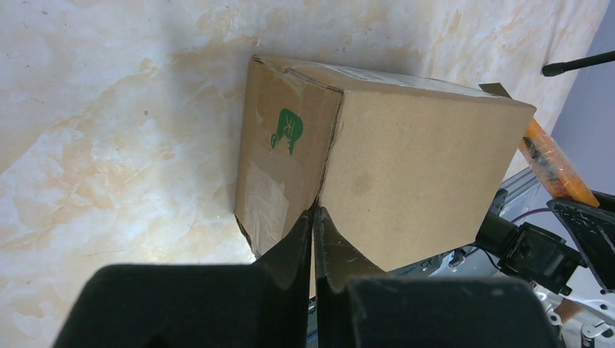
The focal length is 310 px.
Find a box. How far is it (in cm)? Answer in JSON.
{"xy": [391, 145], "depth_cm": 15.3}
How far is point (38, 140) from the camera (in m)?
0.149
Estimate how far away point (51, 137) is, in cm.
15.1
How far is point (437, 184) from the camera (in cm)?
19.2
